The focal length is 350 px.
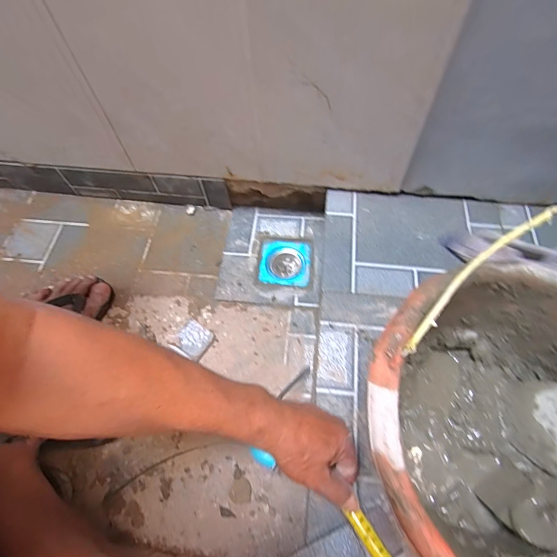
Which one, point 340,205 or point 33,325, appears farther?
point 340,205

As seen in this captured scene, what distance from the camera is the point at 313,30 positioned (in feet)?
1.397

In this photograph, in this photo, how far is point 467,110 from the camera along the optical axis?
490 millimetres

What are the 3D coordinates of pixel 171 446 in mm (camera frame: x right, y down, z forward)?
(-163, 257, 530)

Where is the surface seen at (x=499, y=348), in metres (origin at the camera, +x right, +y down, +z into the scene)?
(0.271, 0.086, 0.426)

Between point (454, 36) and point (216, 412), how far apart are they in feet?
1.629

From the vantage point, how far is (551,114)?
19.14 inches

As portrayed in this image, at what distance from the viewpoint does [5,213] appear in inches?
29.70

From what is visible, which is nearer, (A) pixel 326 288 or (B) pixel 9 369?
(B) pixel 9 369

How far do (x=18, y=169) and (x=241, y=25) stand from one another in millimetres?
572

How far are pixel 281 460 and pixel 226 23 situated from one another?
52.4 cm

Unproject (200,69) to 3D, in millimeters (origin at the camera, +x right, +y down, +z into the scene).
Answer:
(-112, -302, 501)

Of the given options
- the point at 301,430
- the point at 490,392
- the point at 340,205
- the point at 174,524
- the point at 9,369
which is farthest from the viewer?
the point at 340,205

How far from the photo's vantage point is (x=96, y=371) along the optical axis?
0.266m

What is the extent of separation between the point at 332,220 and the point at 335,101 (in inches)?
7.65

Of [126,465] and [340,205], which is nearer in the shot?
[126,465]

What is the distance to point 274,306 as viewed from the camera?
0.638 meters

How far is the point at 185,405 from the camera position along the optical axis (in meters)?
0.303

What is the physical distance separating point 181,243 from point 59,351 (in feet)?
1.554

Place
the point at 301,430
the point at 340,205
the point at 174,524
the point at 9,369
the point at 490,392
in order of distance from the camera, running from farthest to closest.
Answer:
the point at 340,205 > the point at 174,524 > the point at 490,392 > the point at 301,430 > the point at 9,369

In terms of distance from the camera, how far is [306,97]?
50.0 centimetres

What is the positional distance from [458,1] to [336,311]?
1.333 ft

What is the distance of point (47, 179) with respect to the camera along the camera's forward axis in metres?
0.741
